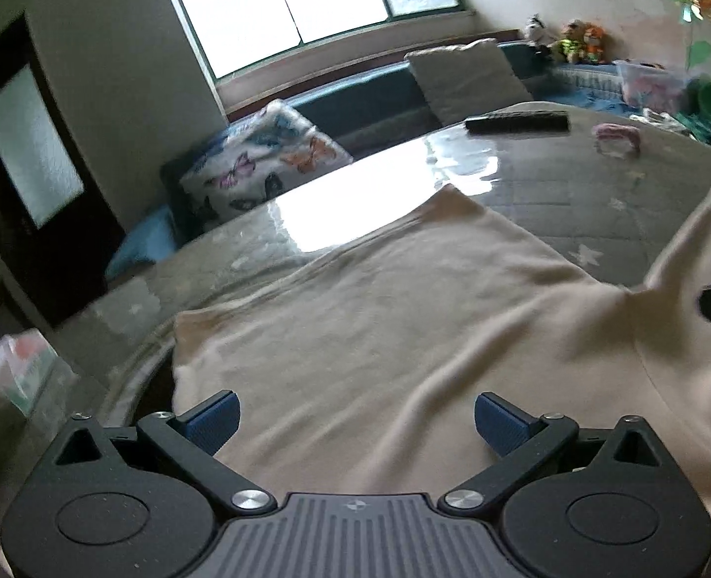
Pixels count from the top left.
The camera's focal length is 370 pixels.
1. Depth check: which is nearer the camera, pixel column 86, row 411 or pixel column 367, row 55? Reply in plain English.
Looks like pixel column 86, row 411.
2. Estimate, in the real 3D scene, the distance from the desk seen at column 542, row 181 to pixel column 367, row 55. (in m) Round it. Reply in plain English.
Roughly 2.4 meters in a straight line.
3. Find the distance between the desk seen at column 542, row 181 and the camera. (in m) Round it. Reply in plain English.
The depth is 0.3 meters.
4. Does pixel column 260, row 73 lie beyond 0.9 meters of the camera? Answer yes or no.
Yes
5. Tell me how far into the scene pixel column 189, row 227 sits, measured from the camera. (in m) Round it. Reply in plain English.
Pixel column 189, row 227 sits about 1.6 meters away.
